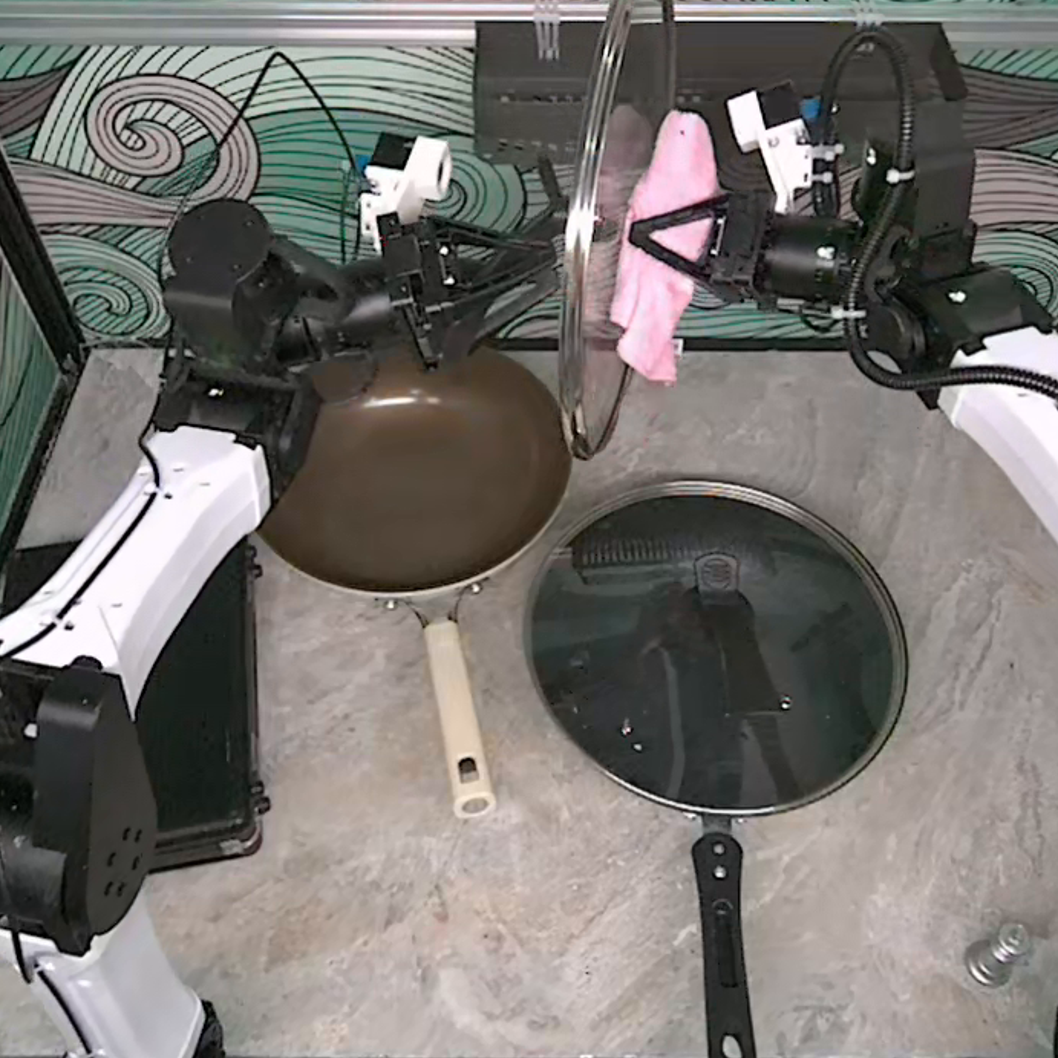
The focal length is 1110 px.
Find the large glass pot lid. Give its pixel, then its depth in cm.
(697, 643), 88.3 cm
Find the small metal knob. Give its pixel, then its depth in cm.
(989, 962), 80.7 cm
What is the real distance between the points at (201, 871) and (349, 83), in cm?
69.9
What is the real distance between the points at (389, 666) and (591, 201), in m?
0.56
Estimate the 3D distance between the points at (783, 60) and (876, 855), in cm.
66.7
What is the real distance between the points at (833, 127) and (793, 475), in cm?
44.7
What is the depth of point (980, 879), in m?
0.86
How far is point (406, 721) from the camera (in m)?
0.95
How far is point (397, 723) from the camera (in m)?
0.95
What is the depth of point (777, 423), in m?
1.17
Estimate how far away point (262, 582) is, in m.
1.03
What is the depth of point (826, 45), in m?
0.97
